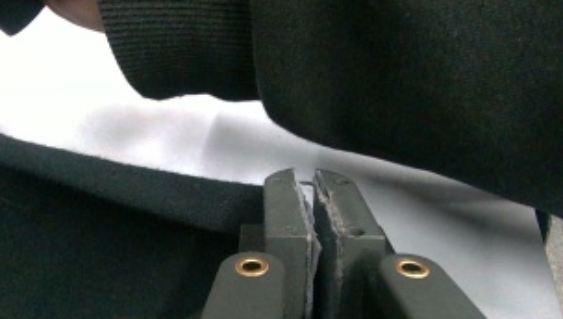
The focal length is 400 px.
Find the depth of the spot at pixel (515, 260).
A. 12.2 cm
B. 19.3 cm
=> B
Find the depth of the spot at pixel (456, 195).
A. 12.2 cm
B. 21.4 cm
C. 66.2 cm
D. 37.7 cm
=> B
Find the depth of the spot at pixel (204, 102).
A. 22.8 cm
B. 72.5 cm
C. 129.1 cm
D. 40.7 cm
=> A
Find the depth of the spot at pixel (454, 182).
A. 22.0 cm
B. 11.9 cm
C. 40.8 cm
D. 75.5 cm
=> A
